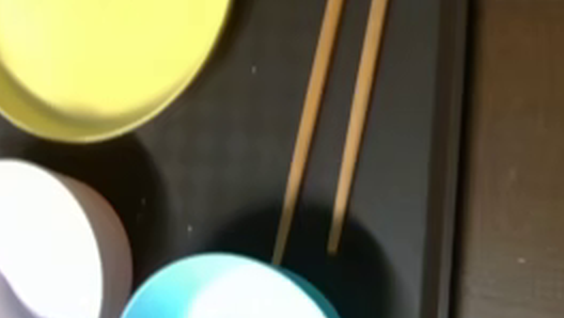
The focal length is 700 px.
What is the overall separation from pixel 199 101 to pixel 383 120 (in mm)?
99

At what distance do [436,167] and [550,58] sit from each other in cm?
6.9

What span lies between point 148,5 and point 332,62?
11.0cm

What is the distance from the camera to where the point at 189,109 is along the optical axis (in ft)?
1.20

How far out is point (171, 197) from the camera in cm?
37.1

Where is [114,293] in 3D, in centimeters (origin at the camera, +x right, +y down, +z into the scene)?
(-8.5, 6.8, 35.6)

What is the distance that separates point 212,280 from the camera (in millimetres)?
334

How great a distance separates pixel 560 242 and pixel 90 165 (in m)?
0.25

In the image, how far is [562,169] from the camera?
304mm

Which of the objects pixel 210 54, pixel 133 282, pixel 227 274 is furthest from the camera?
pixel 133 282

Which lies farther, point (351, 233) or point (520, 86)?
point (351, 233)

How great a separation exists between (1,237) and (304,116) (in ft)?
0.63

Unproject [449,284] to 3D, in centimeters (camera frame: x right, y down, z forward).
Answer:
(7.6, 5.7, 31.9)

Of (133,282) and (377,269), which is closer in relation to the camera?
(377,269)

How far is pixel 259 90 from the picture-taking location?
0.35 meters

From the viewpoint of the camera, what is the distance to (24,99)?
397mm

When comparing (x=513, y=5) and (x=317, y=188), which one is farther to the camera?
(x=317, y=188)

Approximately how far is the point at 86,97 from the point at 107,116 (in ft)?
0.06

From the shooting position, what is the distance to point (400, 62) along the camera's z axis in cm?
32.6

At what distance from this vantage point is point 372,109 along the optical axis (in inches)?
13.02

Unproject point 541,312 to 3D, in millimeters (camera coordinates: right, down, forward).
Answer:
(114, 67, 307)

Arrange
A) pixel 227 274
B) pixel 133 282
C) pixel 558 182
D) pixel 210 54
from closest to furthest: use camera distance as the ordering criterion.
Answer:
1. pixel 558 182
2. pixel 227 274
3. pixel 210 54
4. pixel 133 282

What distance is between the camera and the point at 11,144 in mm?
409
